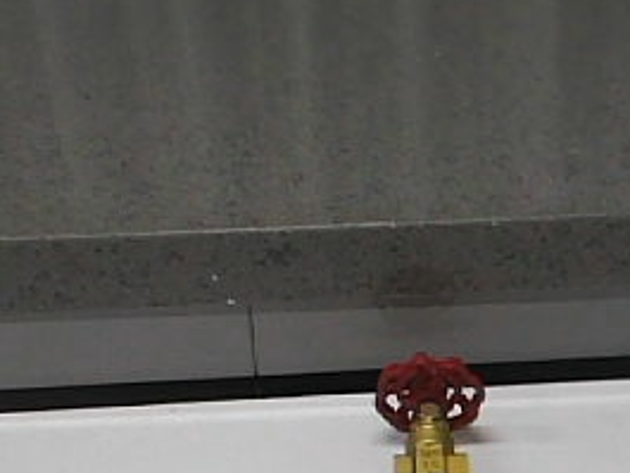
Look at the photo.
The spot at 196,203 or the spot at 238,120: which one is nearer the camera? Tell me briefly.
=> Looks like the spot at 196,203.
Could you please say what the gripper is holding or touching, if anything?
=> No gripper is visible, so I can't tell.
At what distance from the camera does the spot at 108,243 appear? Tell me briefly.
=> Close to 56.5 cm.
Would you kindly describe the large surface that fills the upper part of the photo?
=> It is a grey, speckled countertop-like surface with a straight front edge.
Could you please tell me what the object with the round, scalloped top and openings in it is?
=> It is a valve with a red handwheel and a brass-coloured body.
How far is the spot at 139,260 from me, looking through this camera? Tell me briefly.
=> 56.9 cm from the camera.
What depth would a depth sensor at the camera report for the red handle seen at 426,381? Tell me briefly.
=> 53.9 cm or so.
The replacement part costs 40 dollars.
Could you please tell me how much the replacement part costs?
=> 40 dollars
